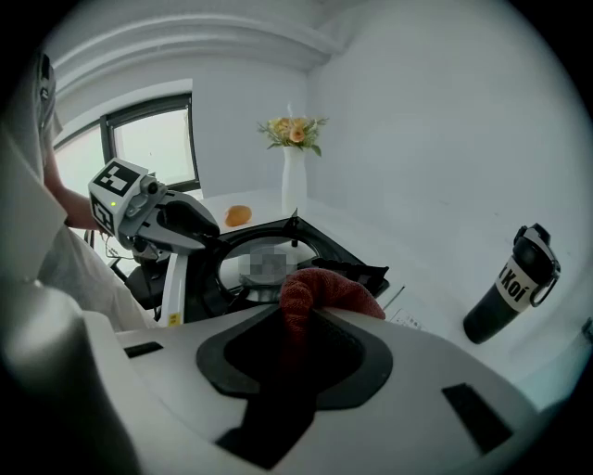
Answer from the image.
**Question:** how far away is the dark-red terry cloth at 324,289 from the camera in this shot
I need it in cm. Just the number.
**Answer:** 11

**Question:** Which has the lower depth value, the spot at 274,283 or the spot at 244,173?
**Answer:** spot at 274,283

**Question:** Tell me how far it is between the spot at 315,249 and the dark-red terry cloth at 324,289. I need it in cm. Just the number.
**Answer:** 9

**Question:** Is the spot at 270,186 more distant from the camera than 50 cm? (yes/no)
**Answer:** Yes.

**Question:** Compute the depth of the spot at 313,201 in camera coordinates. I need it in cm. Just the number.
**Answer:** 67

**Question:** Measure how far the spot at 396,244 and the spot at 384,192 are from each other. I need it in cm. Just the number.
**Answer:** 57

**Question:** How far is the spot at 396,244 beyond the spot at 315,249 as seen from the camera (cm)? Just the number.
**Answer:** 18

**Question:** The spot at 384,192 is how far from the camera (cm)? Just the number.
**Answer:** 78

